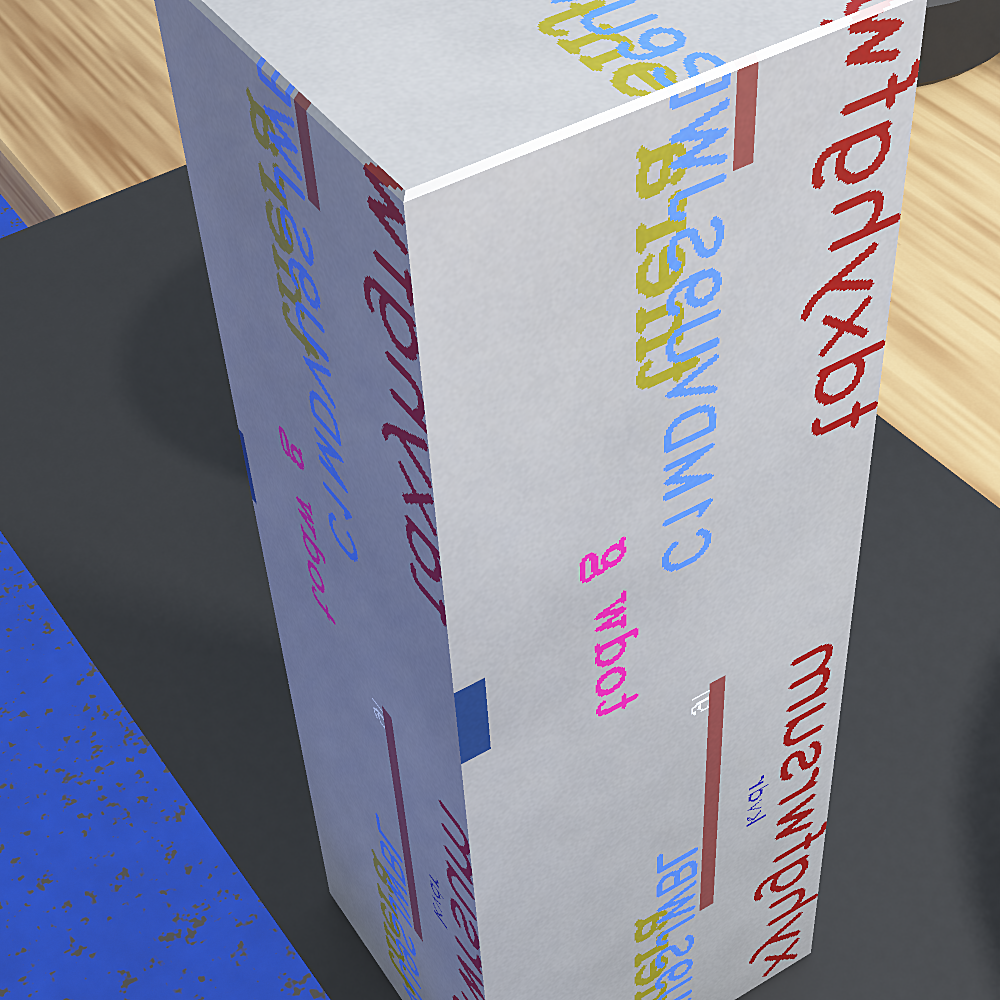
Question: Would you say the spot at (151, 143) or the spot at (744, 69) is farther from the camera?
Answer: the spot at (151, 143)

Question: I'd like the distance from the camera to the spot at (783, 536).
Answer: approximately 279 millimeters

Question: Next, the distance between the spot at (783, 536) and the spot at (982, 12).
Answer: approximately 364 millimeters

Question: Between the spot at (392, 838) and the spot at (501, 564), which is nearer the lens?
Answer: the spot at (501, 564)

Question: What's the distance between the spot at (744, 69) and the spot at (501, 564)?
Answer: approximately 71 millimeters

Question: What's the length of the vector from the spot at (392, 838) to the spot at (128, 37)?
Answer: approximately 409 millimeters

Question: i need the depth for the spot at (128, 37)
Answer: approximately 649 millimeters

